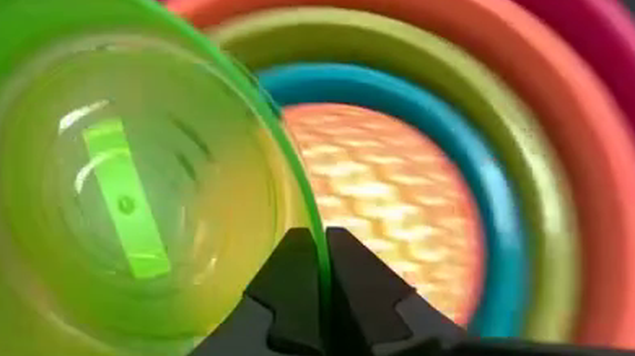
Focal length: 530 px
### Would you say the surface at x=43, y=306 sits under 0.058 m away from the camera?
no

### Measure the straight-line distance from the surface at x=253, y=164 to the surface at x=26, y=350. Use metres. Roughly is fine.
0.08

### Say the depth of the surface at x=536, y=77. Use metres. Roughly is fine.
0.22

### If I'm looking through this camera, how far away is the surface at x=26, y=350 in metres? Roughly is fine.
0.14

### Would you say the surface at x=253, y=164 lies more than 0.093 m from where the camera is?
yes

